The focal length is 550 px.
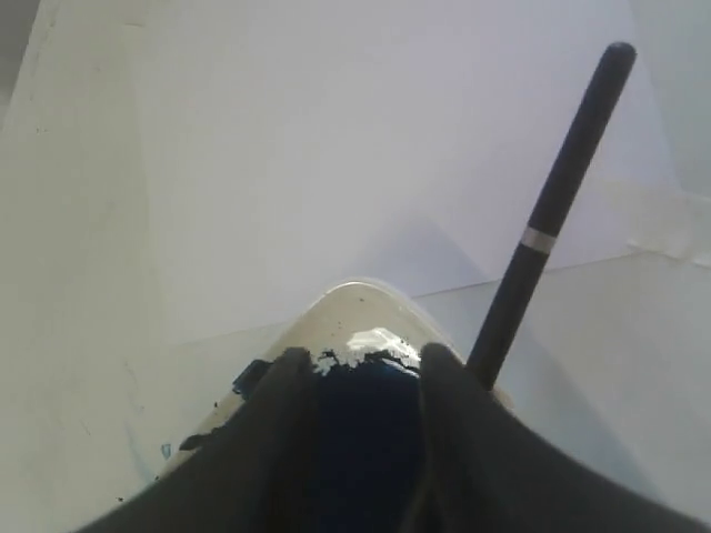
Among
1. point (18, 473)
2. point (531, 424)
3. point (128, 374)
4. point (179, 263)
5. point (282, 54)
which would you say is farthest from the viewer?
point (18, 473)

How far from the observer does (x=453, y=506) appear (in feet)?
0.29

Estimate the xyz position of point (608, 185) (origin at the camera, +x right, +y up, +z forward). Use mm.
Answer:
(86, 20, 187)

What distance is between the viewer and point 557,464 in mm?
74

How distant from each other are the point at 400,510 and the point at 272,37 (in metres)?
0.24

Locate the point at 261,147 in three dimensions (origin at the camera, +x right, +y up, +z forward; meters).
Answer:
(-0.051, 0.053, 0.300)

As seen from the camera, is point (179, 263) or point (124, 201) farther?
point (124, 201)

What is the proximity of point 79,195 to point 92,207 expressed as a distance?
0.94 inches

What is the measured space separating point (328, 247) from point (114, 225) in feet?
0.69

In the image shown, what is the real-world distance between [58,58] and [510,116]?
41.1 cm

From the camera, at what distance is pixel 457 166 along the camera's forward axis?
22.3 centimetres

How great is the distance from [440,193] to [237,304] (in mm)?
145

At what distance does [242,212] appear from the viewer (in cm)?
31.0

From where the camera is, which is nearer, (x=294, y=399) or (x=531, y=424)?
(x=294, y=399)

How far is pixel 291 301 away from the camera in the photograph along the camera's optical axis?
286mm

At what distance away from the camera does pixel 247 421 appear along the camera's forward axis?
0.282 ft

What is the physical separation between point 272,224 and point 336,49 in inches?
3.75

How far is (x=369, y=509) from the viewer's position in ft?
0.79

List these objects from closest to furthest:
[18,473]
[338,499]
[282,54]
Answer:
[338,499] → [282,54] → [18,473]

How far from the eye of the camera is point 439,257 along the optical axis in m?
0.23

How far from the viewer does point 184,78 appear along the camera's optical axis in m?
0.34

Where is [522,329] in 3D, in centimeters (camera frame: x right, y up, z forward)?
(6.3, -3.2, 20.6)

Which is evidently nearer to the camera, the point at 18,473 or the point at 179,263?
the point at 179,263
